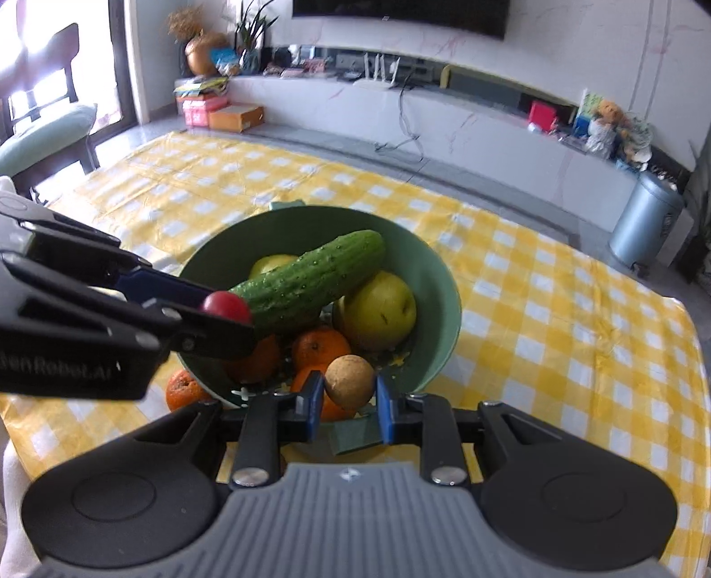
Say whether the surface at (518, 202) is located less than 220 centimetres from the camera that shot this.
yes
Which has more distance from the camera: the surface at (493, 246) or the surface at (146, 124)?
the surface at (146, 124)
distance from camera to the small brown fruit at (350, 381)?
13.6 centimetres
